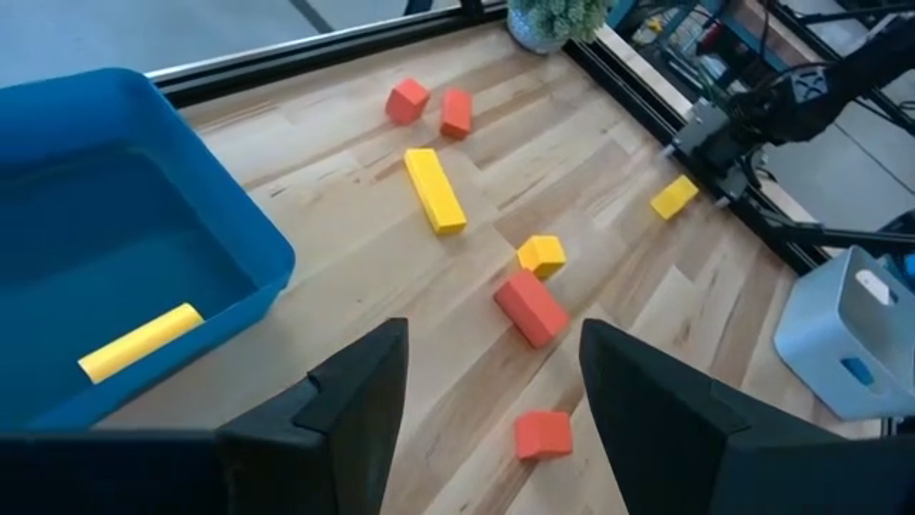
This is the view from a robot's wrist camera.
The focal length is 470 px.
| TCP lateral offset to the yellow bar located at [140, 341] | 19.2 cm left. |
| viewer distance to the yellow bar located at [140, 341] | 26.1 cm. |
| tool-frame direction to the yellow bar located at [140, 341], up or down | Down. |
